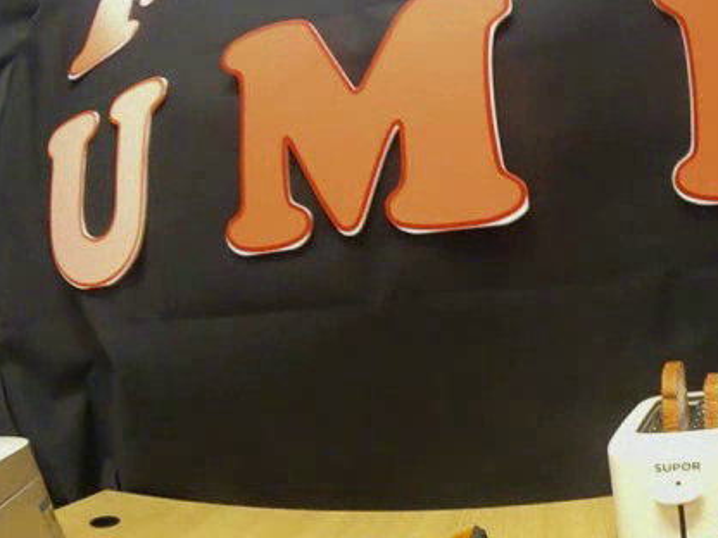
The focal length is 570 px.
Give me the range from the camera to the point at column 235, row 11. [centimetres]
70.5 cm
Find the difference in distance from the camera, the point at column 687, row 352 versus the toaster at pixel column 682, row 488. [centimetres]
18.4 cm
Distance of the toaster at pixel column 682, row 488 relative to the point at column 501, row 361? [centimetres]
27.5 cm
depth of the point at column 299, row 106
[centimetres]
63.6 cm
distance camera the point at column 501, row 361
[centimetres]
57.2 cm
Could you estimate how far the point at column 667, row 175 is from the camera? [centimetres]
48.9 cm
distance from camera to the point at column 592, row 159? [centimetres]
51.6 cm
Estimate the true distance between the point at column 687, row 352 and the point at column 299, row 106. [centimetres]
55.0 cm
